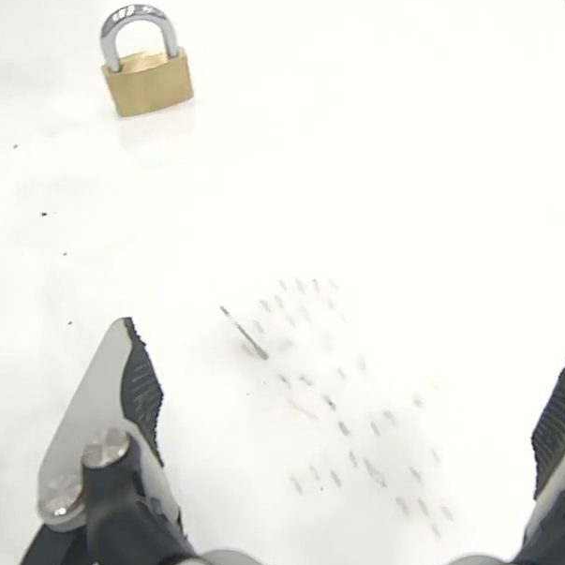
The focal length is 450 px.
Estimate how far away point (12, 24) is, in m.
0.26
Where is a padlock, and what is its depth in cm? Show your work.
Position in the image: (143, 80)
Opposite edges: (125, 6), (159, 109)
Span in pixels = sqrt((159 - 125)**2 + (109 - 6)**2) = 108 px
Physical span ~ 5.8 cm
Depth = focal length * physical span / span in pixels = 450 * 5.8 / 108 = 24.2 cm
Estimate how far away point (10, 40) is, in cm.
25.8
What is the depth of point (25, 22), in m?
0.26
